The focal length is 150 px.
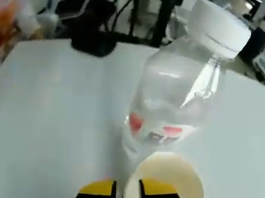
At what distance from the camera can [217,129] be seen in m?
0.227

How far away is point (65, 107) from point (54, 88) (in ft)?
0.142

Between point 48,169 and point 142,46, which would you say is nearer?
point 48,169

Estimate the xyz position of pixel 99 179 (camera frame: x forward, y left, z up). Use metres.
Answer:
(0.148, 0.038, -0.092)

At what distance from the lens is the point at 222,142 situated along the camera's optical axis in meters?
0.213

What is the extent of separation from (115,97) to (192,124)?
0.495ft

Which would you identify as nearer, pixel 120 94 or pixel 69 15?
pixel 120 94

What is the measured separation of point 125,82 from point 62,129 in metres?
0.126

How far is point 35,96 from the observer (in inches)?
7.66

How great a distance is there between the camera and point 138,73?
0.263 meters

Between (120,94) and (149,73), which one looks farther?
(120,94)

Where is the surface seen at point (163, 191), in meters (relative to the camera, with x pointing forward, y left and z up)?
(0.081, -0.022, -0.061)

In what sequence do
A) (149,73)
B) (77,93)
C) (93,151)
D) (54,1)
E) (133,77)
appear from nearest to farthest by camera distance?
(149,73)
(93,151)
(77,93)
(133,77)
(54,1)

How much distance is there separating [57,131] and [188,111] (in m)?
0.162

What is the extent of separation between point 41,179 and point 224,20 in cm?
21.1

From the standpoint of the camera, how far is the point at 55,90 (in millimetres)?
208

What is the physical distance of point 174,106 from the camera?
7.9cm

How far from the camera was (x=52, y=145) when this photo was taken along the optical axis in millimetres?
158

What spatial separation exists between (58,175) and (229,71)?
1.555 feet

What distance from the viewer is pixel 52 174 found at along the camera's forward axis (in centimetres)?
13.7

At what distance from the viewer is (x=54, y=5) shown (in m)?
0.971

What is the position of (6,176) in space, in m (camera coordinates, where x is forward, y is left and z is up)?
(0.114, 0.161, -0.095)

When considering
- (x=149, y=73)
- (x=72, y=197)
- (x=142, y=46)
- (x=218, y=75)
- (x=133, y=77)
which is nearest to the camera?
(x=218, y=75)
